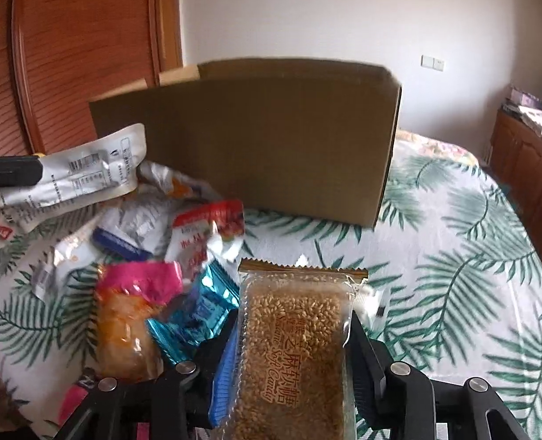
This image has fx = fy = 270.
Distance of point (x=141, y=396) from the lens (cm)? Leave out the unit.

6.4

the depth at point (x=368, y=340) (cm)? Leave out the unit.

8.6

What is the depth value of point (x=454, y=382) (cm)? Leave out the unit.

10.9

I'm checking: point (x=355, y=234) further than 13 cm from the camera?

yes

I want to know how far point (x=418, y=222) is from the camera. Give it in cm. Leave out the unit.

23.0

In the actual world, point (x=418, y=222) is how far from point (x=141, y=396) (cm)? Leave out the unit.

25.1

